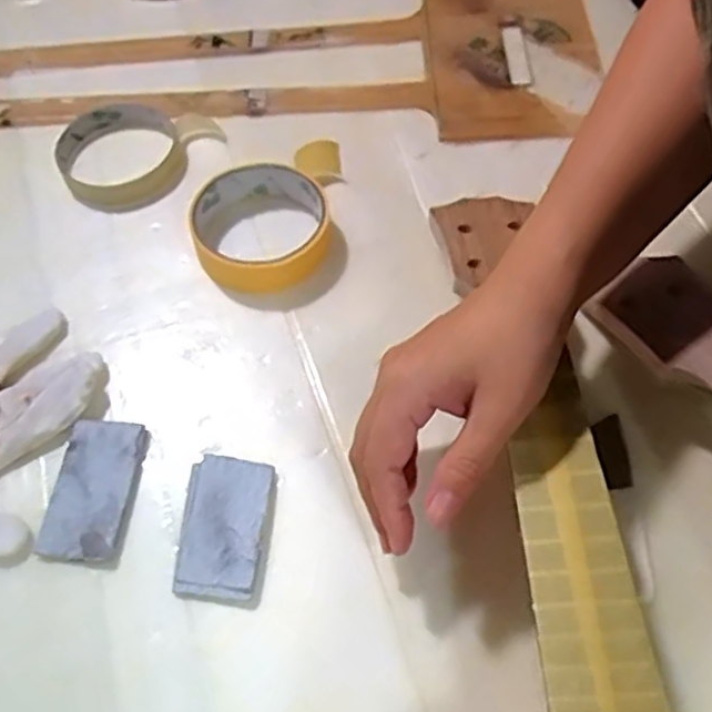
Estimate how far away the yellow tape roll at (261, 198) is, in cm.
47.9
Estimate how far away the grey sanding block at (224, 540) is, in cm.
38.7
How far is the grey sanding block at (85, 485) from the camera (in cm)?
40.2
